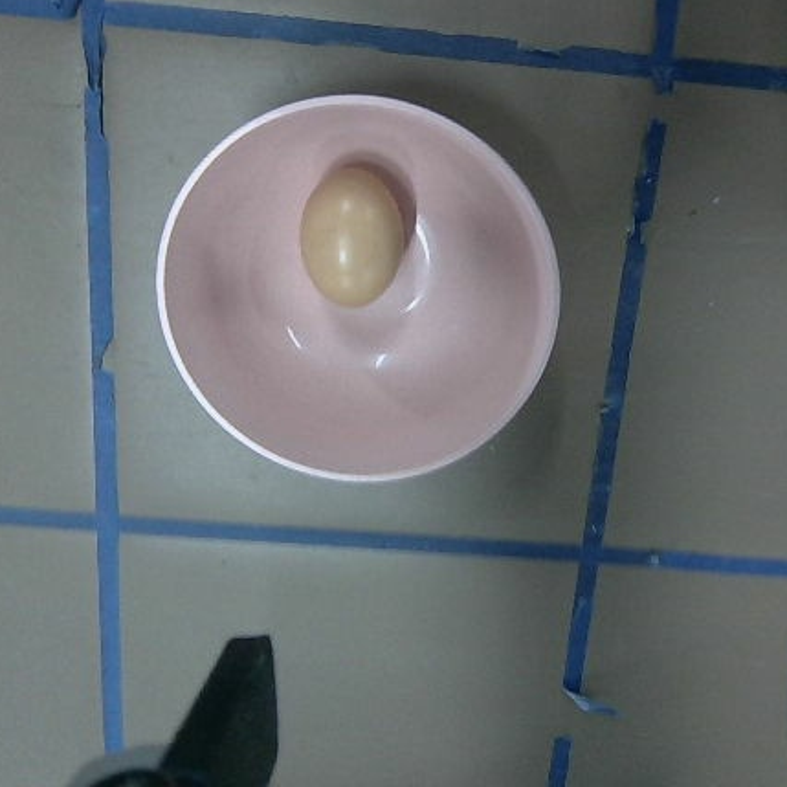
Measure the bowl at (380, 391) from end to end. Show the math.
True size ~ 14.6 cm
Edge pixels: (156, 288), (558, 288)
Size in pixels = 558 - 156 = 402 px
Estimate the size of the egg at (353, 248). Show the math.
True size ~ 5.6 cm
Edge pixels: (353, 167), (353, 305)
Size in pixels = 305 - 167 = 138 px
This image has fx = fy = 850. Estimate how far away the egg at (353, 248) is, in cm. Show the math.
Depth = focal length * true size / size in pixels = 850 * 5.6 / 138 = 34.5 cm
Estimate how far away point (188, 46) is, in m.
0.35
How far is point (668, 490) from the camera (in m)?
0.42
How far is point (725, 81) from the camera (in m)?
0.36
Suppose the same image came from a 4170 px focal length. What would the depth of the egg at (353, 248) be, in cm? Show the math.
Depth = focal length * true size / size in pixels = 4170 * 5.6 / 138 = 169.2 cm
